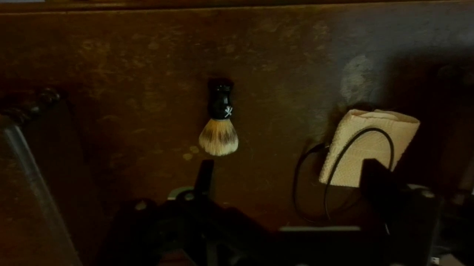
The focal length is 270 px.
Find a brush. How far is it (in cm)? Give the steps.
Position in the image: (217, 137)
Edges: (218, 78), (218, 155)
Apparent span = 155 − 78 = 77 px
Real span ≈ 10.8 cm
Depth = focal length × real span / apparent span = 270 × 10.8 / 77 = 37.9 cm
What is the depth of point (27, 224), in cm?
31.1
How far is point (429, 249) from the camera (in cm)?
7.8
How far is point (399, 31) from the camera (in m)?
0.372
